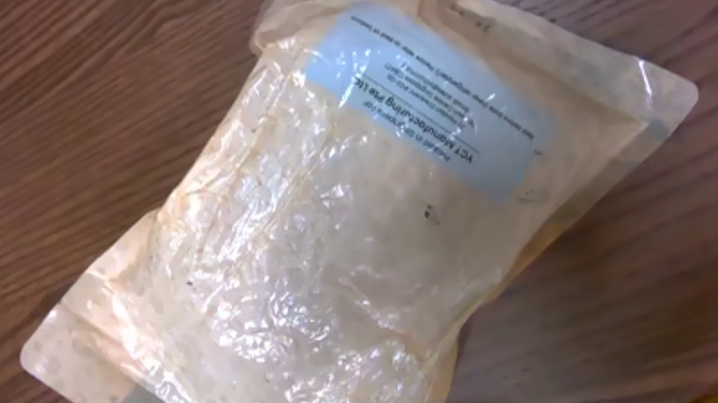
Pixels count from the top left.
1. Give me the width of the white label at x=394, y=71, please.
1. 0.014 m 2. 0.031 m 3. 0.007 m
2. 0.031 m
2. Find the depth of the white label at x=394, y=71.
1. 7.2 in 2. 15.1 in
1. 7.2 in
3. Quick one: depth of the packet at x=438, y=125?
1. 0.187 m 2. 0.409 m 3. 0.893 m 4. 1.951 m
1. 0.187 m
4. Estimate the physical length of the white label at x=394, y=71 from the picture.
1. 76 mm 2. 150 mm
1. 76 mm
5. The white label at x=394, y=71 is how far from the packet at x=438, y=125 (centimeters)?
2.2 cm
